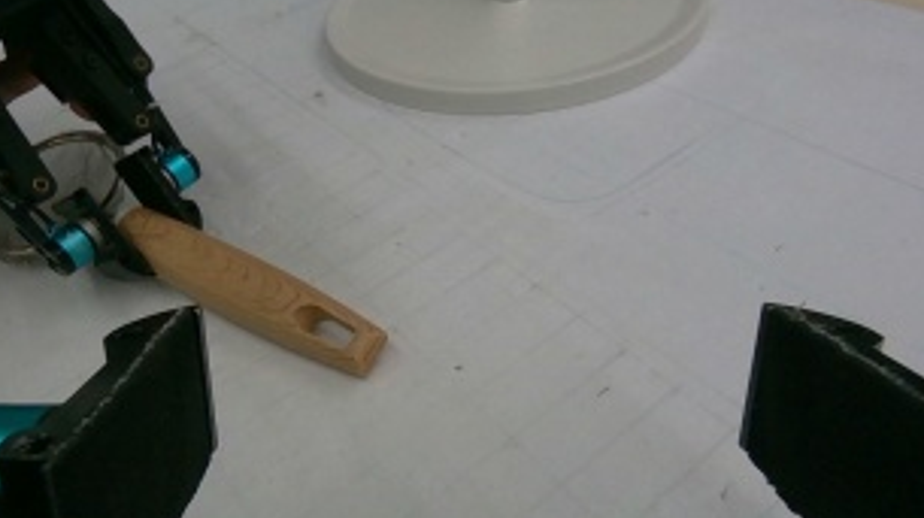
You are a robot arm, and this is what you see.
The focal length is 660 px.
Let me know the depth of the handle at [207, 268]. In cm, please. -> I'd say 22.8 centimetres.
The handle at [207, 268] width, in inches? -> Something like 0.8 inches.
